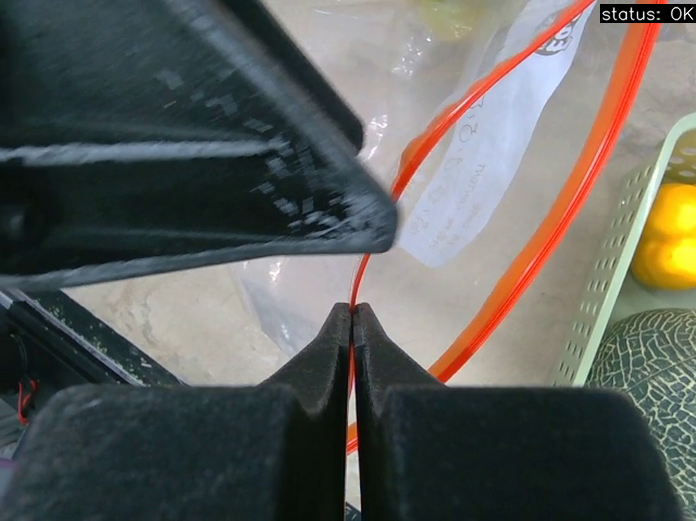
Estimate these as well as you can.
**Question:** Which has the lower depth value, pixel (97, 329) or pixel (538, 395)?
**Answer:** That's pixel (538, 395).

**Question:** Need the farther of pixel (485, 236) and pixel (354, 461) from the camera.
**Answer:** Pixel (485, 236), by depth.

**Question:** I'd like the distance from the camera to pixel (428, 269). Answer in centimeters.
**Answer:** It's about 33.6 centimeters away.

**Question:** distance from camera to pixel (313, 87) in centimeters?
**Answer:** About 13.7 centimeters from the camera.

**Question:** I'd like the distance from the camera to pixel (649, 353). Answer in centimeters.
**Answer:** About 21.8 centimeters.

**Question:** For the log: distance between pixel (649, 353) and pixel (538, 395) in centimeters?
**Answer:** Around 23.1 centimeters, point to point.

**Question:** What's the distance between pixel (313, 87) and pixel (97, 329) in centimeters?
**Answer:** 37.4 centimeters or so.

